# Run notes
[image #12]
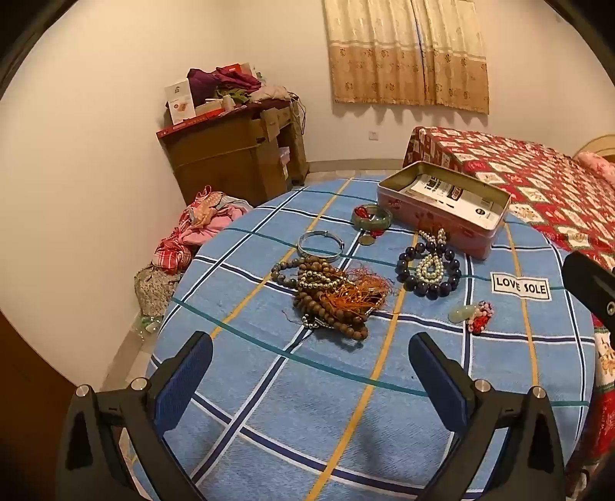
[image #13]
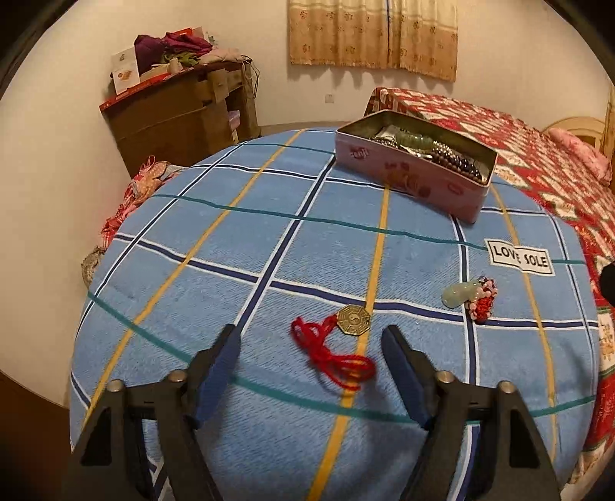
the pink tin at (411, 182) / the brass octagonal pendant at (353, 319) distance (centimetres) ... 17.7
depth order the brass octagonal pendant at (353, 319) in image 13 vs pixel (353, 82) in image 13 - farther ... pixel (353, 82) in image 13
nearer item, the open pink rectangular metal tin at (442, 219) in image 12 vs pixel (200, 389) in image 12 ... pixel (200, 389) in image 12
